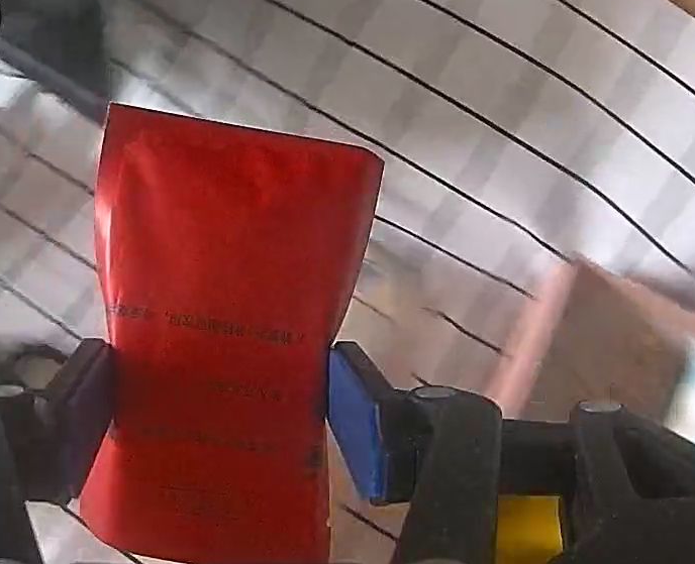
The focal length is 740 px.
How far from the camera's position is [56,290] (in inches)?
16.24

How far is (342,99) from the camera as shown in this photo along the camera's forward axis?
0.388 metres

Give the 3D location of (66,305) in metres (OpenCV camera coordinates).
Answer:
(-0.156, 0.015, 0.409)

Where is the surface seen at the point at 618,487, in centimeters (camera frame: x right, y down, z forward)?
(2.9, 2.2, 7.6)

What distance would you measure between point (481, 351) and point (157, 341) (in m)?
0.297

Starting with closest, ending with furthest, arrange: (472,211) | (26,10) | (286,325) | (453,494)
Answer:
(453,494) < (286,325) < (26,10) < (472,211)

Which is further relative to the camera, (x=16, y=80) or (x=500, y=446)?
(x=16, y=80)

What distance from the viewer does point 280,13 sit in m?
0.390

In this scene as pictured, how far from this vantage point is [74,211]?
17.02 inches

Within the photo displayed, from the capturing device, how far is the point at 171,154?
0.133 meters

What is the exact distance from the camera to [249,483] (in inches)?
5.46

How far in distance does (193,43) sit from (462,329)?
22.0 cm

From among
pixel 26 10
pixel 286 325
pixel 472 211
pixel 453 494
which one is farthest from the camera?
pixel 472 211

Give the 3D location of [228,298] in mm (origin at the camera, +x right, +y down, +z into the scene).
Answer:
(-21, 3, 134)

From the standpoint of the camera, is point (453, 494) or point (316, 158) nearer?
point (453, 494)

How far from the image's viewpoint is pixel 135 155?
0.132 meters

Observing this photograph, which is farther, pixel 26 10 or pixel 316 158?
pixel 26 10

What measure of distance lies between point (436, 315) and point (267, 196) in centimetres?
29.0

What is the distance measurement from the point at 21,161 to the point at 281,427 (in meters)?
0.364

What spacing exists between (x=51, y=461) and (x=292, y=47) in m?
0.331

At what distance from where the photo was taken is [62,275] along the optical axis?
16.38 inches

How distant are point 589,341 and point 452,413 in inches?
12.57

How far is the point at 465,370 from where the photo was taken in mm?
406
